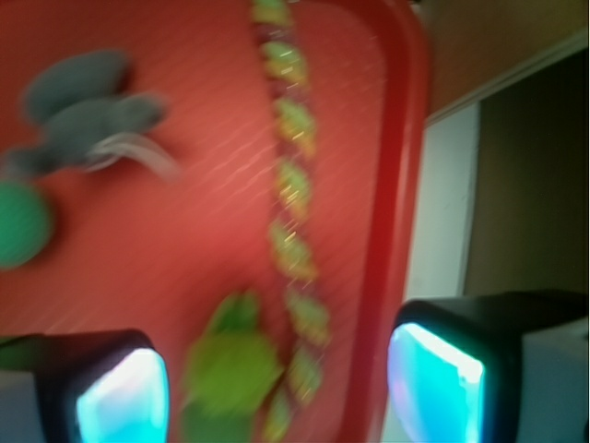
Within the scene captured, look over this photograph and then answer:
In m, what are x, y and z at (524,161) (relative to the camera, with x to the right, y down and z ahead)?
(0.118, -0.031, 0.139)

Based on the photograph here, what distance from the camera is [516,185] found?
0.470ft

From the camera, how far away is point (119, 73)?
0.480ft

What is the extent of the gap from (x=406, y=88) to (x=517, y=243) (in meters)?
0.10

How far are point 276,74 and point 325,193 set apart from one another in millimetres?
66

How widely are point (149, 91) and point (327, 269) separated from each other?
13.4 centimetres

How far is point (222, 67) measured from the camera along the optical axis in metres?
0.16

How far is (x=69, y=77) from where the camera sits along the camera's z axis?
12.9cm

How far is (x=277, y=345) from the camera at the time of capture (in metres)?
0.16

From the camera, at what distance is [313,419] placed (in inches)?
6.73

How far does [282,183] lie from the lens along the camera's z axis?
0.497ft

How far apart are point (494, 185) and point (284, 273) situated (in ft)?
0.40

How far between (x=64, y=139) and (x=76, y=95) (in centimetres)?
2.8

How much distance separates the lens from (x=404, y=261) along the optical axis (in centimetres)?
15.5

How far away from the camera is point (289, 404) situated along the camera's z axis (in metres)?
0.15

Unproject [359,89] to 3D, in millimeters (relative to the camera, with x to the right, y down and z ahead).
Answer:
(44, -75, 164)

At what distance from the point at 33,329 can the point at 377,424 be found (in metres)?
0.20

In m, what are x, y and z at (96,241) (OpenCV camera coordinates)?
(-0.098, 0.008, 0.158)
